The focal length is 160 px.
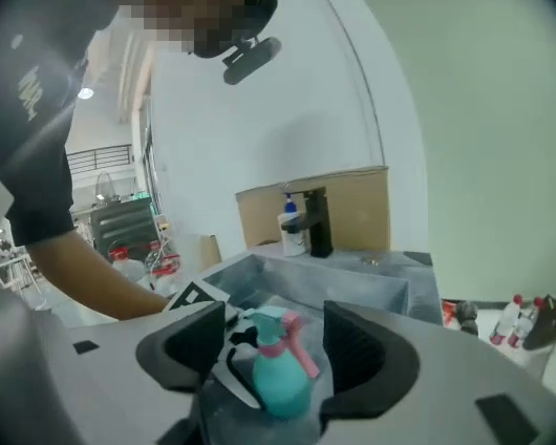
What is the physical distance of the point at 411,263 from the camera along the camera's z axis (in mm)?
271

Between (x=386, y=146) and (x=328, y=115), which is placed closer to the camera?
(x=386, y=146)

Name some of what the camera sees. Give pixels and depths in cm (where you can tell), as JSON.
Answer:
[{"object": "bottle", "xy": [282, 378]}, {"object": "black tap", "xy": [318, 220], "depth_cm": 35.2}]

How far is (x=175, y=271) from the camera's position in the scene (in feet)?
2.76

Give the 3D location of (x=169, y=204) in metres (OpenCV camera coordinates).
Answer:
(-1.130, -0.193, 1.448)

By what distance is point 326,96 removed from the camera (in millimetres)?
376

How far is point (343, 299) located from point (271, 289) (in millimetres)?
233

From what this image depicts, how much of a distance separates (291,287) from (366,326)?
1.292 ft

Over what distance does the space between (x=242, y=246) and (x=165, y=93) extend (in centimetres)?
167.7

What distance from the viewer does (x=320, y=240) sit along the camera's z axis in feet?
1.26

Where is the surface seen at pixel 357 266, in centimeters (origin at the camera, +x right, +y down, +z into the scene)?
(17.5, 9.6, 32.2)

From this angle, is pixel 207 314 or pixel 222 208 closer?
pixel 207 314

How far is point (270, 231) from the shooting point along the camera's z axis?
63.7cm

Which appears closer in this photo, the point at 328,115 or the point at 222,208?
the point at 328,115

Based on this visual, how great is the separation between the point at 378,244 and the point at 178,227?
1.62m

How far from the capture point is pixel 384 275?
26.3 centimetres

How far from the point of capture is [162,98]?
1.15 meters

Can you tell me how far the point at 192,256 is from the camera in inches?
44.10
